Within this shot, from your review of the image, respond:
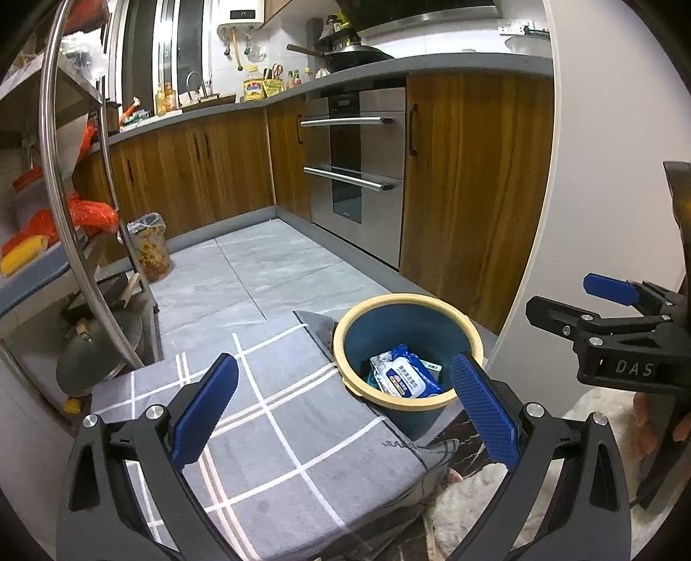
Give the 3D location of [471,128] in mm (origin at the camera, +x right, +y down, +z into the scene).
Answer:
(298, -356, 486)

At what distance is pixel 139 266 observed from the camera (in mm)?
801

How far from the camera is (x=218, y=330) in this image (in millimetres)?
835

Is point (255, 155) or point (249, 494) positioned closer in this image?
point (249, 494)

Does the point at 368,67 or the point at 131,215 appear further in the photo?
the point at 131,215

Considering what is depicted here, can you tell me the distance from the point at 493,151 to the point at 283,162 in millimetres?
1160

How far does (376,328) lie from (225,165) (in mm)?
1328

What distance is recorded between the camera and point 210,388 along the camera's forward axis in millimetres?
85

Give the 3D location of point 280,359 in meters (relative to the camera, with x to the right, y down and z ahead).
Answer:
(-0.109, 0.135, 0.447)

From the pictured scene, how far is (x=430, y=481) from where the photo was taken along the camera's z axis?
31.5cm

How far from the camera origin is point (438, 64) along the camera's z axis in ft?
1.44

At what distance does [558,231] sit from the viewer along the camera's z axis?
0.33 m

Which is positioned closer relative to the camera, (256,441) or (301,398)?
(256,441)

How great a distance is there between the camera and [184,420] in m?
0.07

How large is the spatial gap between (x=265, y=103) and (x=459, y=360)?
1603 millimetres

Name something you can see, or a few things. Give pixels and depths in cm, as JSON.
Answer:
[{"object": "grey checked cloth", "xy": [277, 414], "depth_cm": 35.4}]

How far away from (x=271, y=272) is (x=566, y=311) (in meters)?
1.12

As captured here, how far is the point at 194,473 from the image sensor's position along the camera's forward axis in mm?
258
